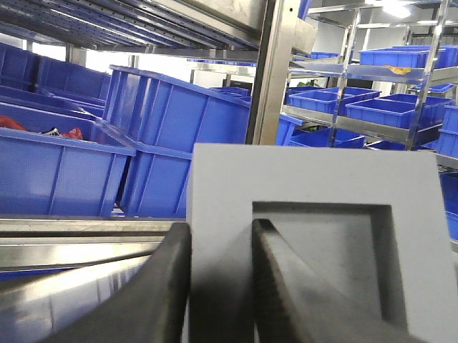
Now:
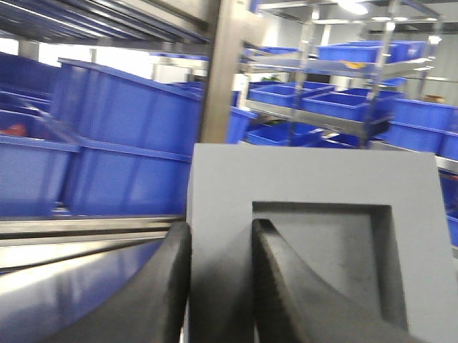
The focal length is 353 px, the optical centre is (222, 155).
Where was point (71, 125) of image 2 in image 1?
[125, 130]
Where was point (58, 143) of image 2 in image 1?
[115, 147]
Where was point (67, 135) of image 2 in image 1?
[123, 139]
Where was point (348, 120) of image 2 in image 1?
[393, 127]
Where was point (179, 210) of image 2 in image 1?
hidden
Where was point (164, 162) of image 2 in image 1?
hidden
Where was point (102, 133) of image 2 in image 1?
[156, 139]
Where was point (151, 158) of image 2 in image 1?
hidden
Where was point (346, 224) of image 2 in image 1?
moved
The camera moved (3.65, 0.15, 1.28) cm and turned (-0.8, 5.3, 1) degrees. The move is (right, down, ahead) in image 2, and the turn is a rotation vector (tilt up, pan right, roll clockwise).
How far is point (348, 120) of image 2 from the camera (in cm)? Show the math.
In image 1: (393, 127)
Lens distortion: small
Corrected for the turn = (393, 127) rotated by (0.8, -5.3, -1) degrees = (354, 121)
Disparity in x = 354 - 348 = 6 px, too small to triangulate
Depth by eye ≈ 258.3 cm
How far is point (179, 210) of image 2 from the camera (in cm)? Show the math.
In image 1: hidden, so can't triangulate
Depth by eye ≈ 94.3 cm
